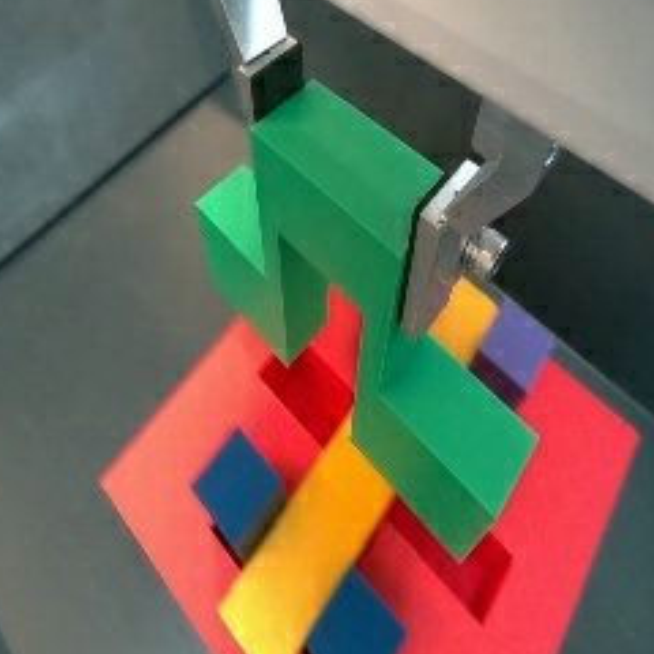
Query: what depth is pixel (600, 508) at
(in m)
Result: 0.241 m
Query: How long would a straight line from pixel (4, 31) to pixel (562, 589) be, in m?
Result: 0.516 m
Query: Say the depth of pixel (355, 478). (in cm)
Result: 21.8 cm
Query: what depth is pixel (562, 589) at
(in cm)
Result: 22.5 cm
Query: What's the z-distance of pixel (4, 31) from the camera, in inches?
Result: 14.1 in
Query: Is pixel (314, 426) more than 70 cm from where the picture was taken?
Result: no
